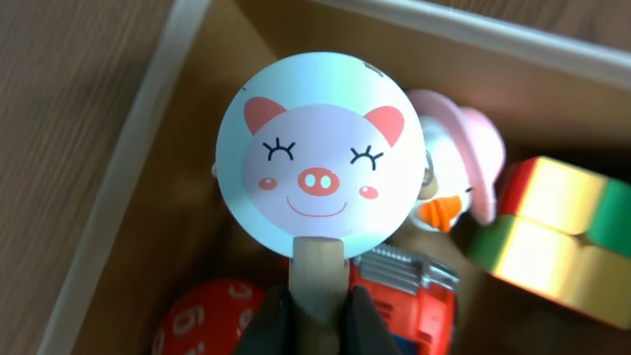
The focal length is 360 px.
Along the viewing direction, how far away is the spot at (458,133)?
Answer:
It's about 0.144 meters away.
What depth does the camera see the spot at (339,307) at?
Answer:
It's about 0.083 meters away.
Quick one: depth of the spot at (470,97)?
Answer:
Somewhere near 0.143 meters.
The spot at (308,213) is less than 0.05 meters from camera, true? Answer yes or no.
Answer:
No
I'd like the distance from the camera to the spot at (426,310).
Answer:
Somewhere near 0.139 meters.
